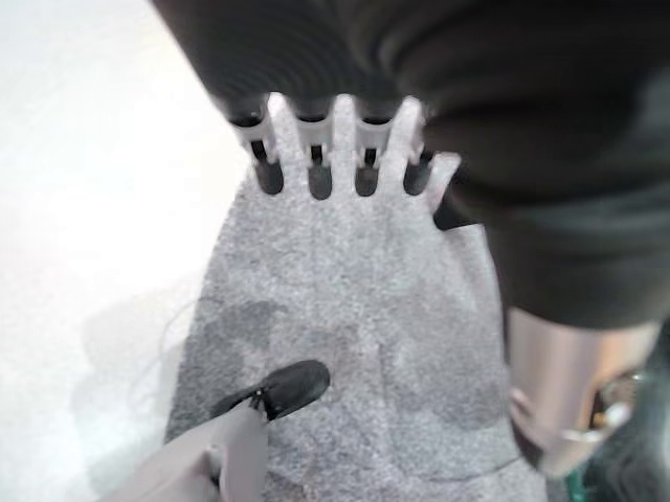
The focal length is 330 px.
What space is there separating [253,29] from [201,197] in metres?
0.631

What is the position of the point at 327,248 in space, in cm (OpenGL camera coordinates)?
(-3.3, 4.5, -64.8)

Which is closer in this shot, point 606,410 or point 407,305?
point 606,410

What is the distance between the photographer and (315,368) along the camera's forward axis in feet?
1.868

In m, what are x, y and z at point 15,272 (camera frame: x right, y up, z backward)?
(-0.543, -0.002, -0.540)

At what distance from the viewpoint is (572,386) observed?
54mm

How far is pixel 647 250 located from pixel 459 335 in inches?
26.14

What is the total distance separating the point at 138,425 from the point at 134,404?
0.108ft

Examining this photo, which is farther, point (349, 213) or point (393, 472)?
point (349, 213)

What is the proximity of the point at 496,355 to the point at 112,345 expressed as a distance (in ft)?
2.319

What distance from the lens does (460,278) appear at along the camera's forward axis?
69.9 cm

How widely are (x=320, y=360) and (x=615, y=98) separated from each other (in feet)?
1.922

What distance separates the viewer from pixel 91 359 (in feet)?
1.740

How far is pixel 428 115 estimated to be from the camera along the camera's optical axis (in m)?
0.062

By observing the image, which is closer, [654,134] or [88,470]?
[654,134]

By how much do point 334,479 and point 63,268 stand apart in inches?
22.79

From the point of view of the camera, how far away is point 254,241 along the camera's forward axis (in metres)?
0.622

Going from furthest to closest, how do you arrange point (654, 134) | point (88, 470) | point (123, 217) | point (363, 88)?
point (123, 217) → point (88, 470) → point (363, 88) → point (654, 134)

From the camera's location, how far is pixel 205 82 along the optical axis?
84 millimetres

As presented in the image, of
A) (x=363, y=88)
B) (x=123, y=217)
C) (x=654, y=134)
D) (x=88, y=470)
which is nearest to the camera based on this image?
(x=654, y=134)

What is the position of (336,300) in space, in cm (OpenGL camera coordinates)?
(-1.3, -5.7, -62.6)

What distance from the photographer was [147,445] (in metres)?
0.516

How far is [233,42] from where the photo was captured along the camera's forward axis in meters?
0.066
